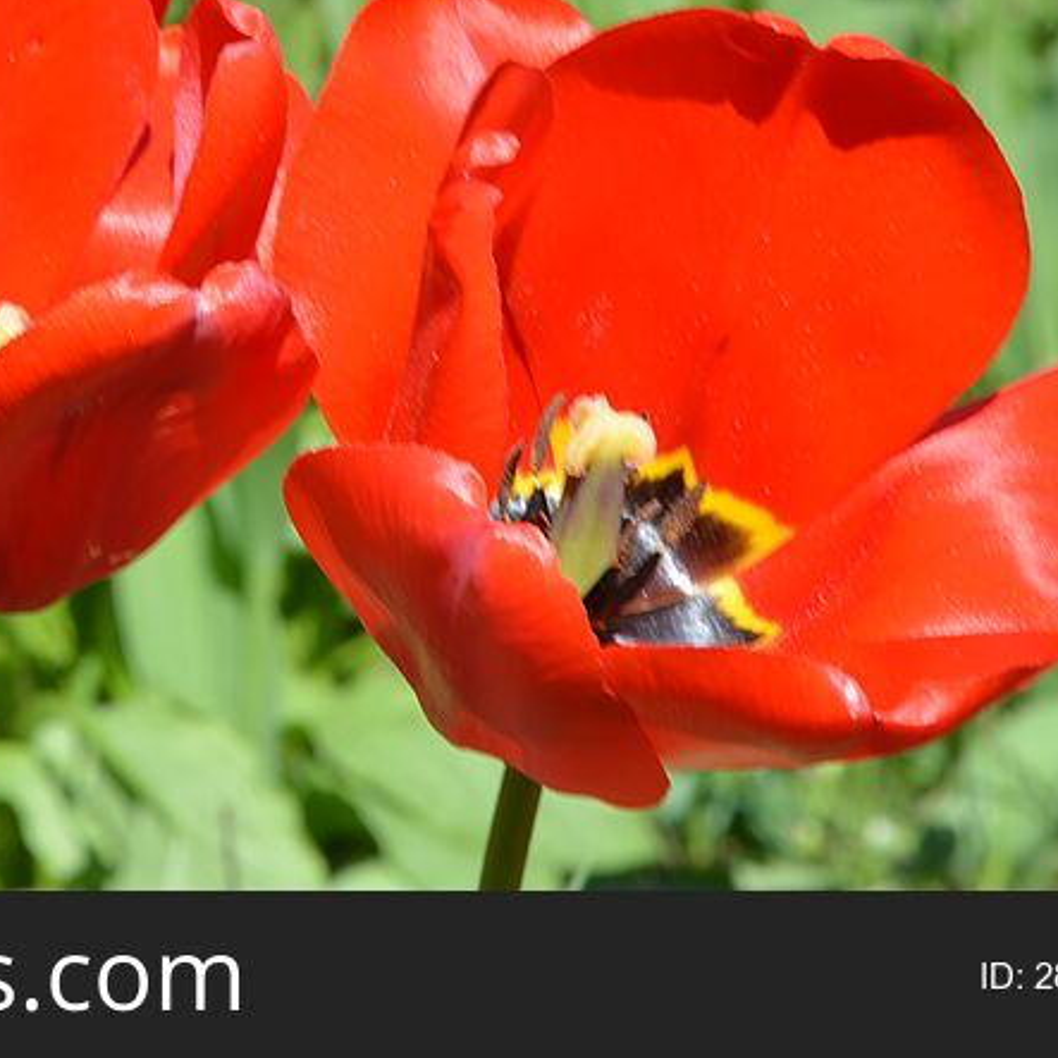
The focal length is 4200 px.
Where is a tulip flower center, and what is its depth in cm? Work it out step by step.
Pixel: (638, 529)
Opposite edges: (531, 438), (767, 638)
Apparent size = √((767 - 531)² + (638 - 438)²) = 309 px
Physical size ≈ 3.2 cm
Depth = focal length × physical size / apparent size = 4200 × 3.2 / 309 = 43.5 cm
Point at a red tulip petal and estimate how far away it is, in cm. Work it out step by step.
Pixel: (763, 247)
Opposite edges: (514, 165), (1006, 328)
Apparent size = √((1006 - 514)² + (328 - 165)²) = 518 px
Physical size ≈ 5.1 cm
Depth = focal length × physical size / apparent size = 4200 × 5.1 / 518 = 41.4 cm
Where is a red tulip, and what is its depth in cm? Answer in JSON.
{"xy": [720, 392], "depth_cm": 42.9}
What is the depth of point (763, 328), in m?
0.42
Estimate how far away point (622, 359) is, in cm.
43.1
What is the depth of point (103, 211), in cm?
41.0
